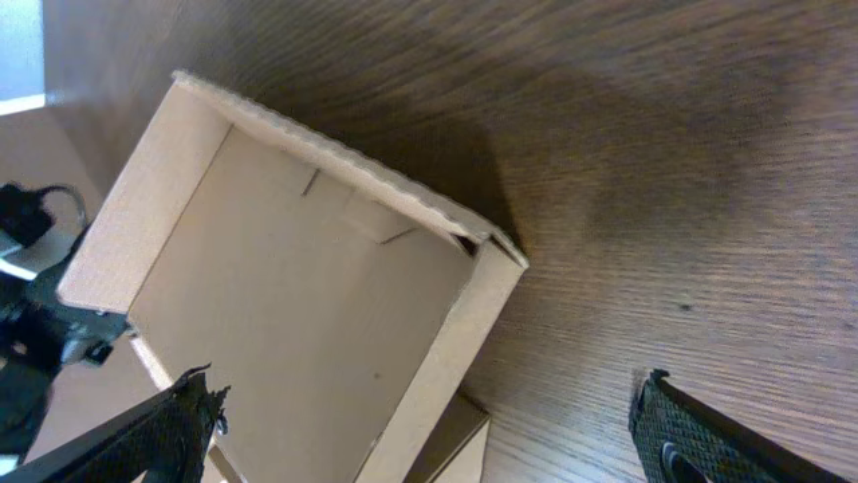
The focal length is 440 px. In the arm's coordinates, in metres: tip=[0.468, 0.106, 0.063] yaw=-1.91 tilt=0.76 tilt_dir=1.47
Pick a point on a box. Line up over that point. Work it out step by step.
Box: at (292, 270)
Where the gripper would land: (577, 258)
Error right in the picture ≈ -0.112 m
Error up in the picture ≈ -0.041 m
Picture right, in the arm's axes = (cos(yaw), sin(yaw)) = (cos(-1.91), sin(-1.91)) = (-0.333, -0.943)
Picture up, in the arm's axes = (-sin(yaw), cos(yaw)) = (0.943, -0.333)
Move = error right · picture right + error up · picture up = -0.112 · (-0.333, -0.943) + (-0.041) · (0.943, -0.333) = (-0.001, 0.119) m
Goal = tip + move = (0.468, 0.106) + (-0.001, 0.119) = (0.467, 0.225) m
Distance to move = √((-0.001)² + 0.119²) = 0.119 m
Lined up before the move (within 0.02 m)? 0.119 ≥ 0.02, so no
